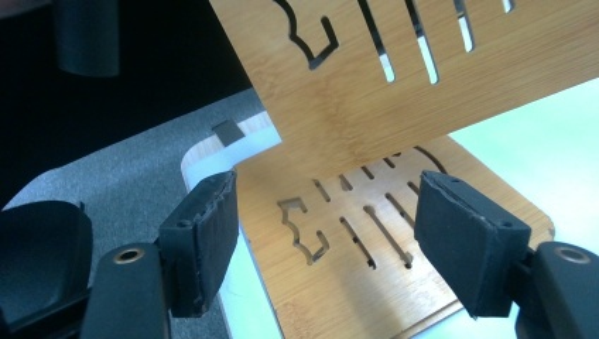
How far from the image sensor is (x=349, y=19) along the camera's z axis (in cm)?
11.7

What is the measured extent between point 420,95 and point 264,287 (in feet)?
0.405

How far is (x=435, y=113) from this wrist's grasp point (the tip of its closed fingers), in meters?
0.059

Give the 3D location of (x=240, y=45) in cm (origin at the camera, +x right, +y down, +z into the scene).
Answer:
(-2.4, -5.1, 12.5)

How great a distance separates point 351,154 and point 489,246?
0.078 meters

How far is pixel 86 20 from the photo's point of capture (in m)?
0.127

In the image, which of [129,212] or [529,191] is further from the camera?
[129,212]

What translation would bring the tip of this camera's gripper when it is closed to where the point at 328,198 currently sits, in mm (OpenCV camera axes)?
(9, 8, 74)

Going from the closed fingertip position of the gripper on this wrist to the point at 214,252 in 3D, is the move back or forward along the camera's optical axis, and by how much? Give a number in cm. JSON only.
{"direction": "back", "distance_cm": 3.5}

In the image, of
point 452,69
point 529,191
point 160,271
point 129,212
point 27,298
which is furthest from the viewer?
point 129,212

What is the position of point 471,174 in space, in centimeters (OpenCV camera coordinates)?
(9.8, 0.2, 17.4)

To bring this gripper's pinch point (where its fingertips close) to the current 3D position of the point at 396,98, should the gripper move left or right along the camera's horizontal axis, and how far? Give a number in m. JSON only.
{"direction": "right", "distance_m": 0.031}

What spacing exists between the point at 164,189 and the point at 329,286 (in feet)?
3.880

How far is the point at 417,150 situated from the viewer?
19.5 centimetres

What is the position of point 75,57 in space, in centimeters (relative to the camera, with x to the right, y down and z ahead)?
(-9.7, -4.9, 13.2)

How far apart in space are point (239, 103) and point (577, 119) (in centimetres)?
132.0

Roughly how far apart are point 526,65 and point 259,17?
104 mm

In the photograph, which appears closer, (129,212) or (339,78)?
(339,78)

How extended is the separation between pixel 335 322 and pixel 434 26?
0.133 m

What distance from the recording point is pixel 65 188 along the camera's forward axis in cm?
133.2

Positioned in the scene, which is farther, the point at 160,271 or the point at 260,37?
the point at 260,37

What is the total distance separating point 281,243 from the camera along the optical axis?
0.173 metres

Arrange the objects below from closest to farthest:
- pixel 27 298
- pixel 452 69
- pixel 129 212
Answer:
1. pixel 452 69
2. pixel 27 298
3. pixel 129 212

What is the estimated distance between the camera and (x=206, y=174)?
0.758 ft

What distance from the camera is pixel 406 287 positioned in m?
0.146

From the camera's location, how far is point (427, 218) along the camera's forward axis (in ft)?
0.301

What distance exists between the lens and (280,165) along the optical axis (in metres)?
0.210
